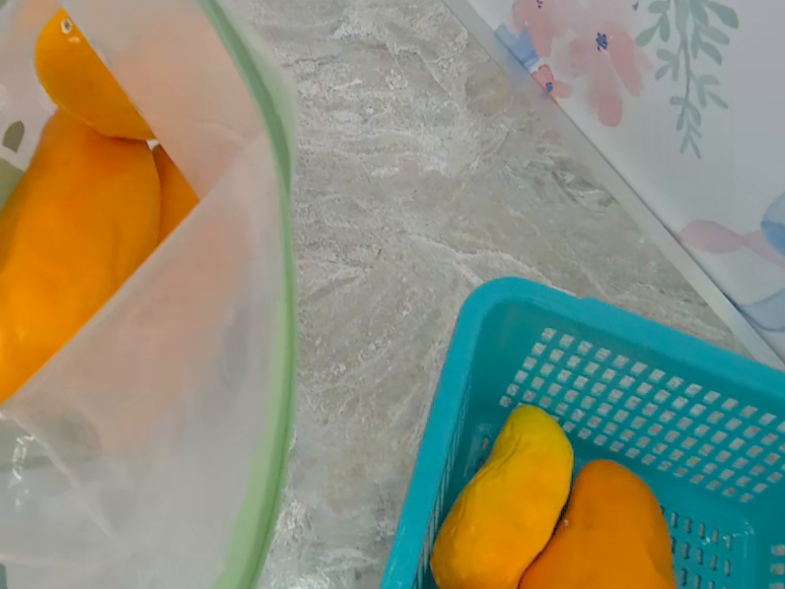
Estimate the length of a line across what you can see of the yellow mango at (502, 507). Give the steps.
True span ≈ 5.2 cm
Edges: (467, 485), (550, 537)
Apparent span = √((550 - 467)² + (537 - 485)²) = 98 px
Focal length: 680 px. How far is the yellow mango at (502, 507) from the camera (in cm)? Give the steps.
Distance from the camera = focal length × true span / apparent span = 680 × 5.2 / 98 = 36.1 cm
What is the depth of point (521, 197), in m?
0.536
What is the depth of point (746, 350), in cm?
50.8
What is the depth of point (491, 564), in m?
0.367
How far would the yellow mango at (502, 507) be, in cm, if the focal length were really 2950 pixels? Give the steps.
Distance from the camera = focal length × true span / apparent span = 2950 × 5.2 / 98 = 156.5 cm
